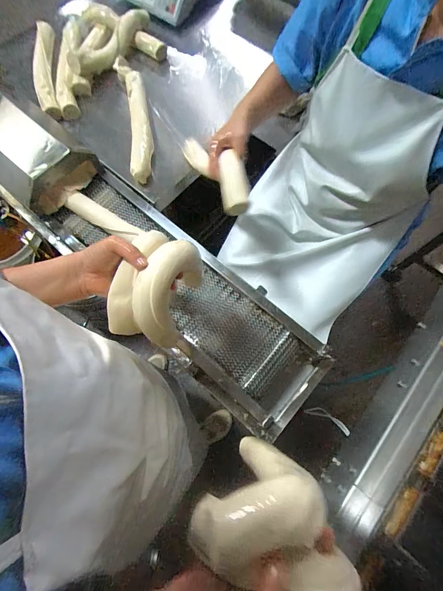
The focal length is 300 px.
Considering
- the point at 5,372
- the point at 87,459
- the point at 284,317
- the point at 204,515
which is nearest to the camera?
the point at 5,372

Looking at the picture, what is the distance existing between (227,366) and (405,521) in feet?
1.244

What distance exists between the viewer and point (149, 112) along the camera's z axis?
82.0 cm

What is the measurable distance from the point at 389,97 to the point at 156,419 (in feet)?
2.070

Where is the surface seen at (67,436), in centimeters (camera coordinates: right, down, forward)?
(-12.0, 11.0, 23.3)

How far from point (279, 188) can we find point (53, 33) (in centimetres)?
83.0

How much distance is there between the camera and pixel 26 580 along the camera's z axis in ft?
0.593

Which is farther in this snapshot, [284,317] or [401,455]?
[284,317]

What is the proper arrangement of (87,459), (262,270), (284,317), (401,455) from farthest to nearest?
(262,270) > (284,317) > (401,455) > (87,459)

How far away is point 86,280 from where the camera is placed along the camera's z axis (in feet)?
1.358

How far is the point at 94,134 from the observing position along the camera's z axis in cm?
85.2

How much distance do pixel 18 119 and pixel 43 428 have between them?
78.5cm

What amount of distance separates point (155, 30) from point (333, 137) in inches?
28.28

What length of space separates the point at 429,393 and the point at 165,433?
494 millimetres

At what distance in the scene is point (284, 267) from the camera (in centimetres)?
82.2

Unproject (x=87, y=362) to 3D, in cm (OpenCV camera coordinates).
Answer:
(-13.3, 6.7, 29.8)

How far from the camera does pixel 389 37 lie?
468 mm

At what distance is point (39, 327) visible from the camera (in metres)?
0.279

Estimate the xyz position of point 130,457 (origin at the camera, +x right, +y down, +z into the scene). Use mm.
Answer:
(-93, 165, 305)

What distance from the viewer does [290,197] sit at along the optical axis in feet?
2.663

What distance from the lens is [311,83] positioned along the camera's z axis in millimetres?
652

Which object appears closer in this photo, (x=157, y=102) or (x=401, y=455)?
(x=401, y=455)

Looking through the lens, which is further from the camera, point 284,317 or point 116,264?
point 284,317
